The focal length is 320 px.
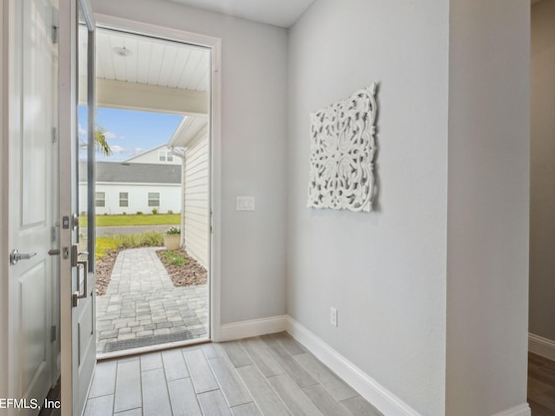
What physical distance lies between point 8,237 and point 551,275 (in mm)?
3405

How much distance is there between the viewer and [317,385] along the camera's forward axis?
211cm

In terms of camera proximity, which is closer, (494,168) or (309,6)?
(494,168)

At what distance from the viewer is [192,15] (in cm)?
264

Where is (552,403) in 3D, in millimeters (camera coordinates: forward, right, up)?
(1927, 1607, -1145)

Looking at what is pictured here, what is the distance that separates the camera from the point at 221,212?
2748 mm

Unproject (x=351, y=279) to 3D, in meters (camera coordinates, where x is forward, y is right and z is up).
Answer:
(2.15, 0.49, -0.48)

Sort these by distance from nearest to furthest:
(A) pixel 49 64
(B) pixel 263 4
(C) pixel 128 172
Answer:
(A) pixel 49 64 → (B) pixel 263 4 → (C) pixel 128 172

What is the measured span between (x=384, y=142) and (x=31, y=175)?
1919mm

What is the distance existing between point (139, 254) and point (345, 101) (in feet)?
20.2

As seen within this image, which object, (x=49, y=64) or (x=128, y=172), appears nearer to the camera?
(x=49, y=64)

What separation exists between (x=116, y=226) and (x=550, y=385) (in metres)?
8.05

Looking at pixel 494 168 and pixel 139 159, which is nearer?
pixel 494 168

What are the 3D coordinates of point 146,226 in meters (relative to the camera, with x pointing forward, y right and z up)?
(7.91, -3.25, -0.47)

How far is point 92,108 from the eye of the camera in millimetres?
2242

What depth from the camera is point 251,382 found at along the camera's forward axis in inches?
83.9

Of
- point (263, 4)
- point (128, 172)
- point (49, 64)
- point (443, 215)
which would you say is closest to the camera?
point (443, 215)

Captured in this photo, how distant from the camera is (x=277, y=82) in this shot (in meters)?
2.97

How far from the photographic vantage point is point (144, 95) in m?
4.55

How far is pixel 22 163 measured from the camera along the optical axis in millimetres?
1515

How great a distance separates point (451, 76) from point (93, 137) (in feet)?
7.27

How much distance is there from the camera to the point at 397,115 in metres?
1.76

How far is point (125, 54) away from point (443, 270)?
3.77m
